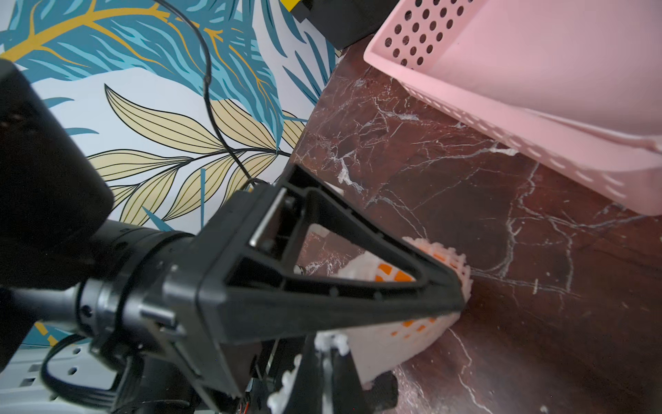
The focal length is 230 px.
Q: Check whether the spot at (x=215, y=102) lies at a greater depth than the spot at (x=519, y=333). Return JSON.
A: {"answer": true}
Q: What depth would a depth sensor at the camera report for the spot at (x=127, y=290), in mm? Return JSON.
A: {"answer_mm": 103}
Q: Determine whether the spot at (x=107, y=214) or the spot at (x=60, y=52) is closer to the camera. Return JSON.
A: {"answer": "spot at (x=107, y=214)"}
